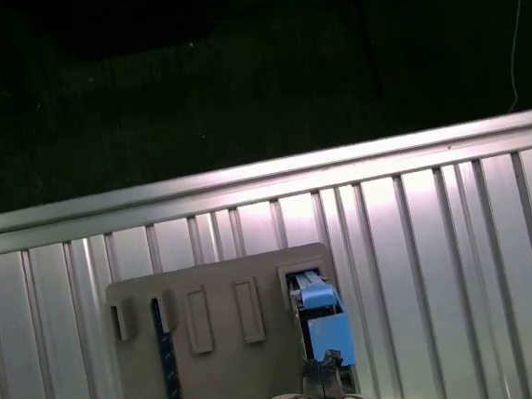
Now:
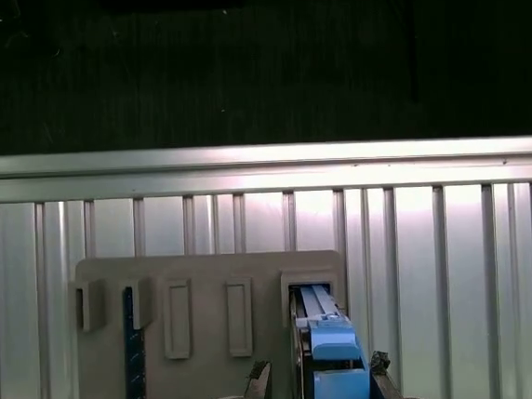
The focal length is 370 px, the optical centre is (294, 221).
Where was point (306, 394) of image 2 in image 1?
[306, 339]
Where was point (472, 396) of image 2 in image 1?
[455, 350]
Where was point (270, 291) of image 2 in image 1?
[271, 284]
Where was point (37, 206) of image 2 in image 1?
[65, 244]
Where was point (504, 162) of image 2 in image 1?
[449, 147]
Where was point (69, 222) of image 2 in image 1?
[93, 254]
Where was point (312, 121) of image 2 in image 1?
[289, 133]
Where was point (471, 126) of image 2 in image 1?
[436, 114]
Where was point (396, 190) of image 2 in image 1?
[362, 184]
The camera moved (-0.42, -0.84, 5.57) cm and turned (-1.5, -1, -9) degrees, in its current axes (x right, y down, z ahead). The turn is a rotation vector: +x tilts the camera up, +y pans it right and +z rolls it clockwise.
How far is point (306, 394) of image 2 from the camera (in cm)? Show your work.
Match in image 1: (306, 339)
Lens distortion: small
With the camera's turn undone = (306, 339) rotated by (1.5, 1, 9) degrees = (295, 329)
Shift in y = 329 - 394 = -65 px
Pixels from centre = 329 - 221 = 108 px
Depth = (focal length * move down - pixels from centre * move ahead) / shift = (370 * (-0.84) - 108 * 5.57) / (-65) = (-310.8 - 601.56) / (-65) = -912.36 / (-65) = 14.0 cm
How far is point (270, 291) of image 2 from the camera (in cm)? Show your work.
Match in image 1: (271, 284)
Lens distortion: small
With the camera's turn undone = (271, 284) rotated by (1.5, 1, 9) degrees = (269, 270)
Shift in y = 270 - 291 = -21 px
Pixels from centre = 270 - 221 = 49 px
Depth = (focal length * move down - pixels from centre * move ahead) / shift = (370 * (-0.84) - 49 * 5.57) / (-21) = (-310.8 - 272.93) / (-21) = -583.73 / (-21) = 27.8 cm
